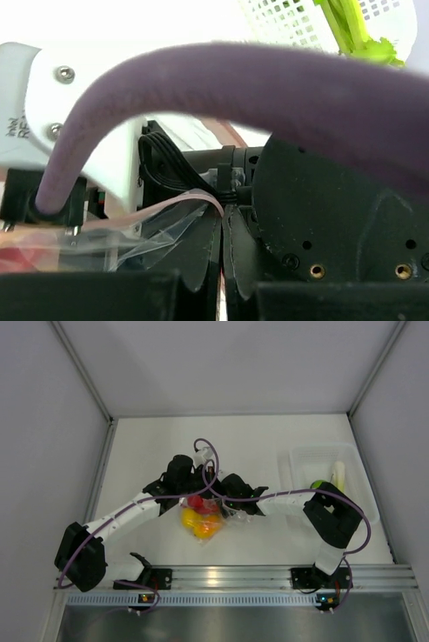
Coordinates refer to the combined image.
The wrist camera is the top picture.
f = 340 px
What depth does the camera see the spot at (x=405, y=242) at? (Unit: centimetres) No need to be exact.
10
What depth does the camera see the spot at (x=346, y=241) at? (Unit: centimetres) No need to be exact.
11
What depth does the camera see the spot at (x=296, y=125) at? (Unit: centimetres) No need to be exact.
4
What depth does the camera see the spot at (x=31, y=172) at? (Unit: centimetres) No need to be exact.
11
